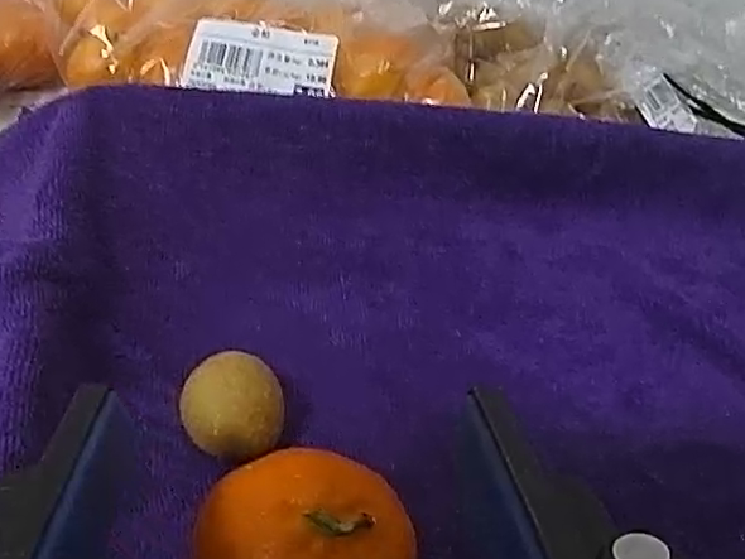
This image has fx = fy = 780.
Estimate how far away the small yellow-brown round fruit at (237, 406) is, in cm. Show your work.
Real size ≈ 2.3 cm
Edges: (179, 406), (283, 406)
Apparent size = 283 - 179 = 104 px
Distance = focal length * real size / apparent size = 780 * 2.3 / 104 = 17.2 cm
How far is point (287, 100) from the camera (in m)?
0.248
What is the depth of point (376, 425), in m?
0.187
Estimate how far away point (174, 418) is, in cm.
18.0
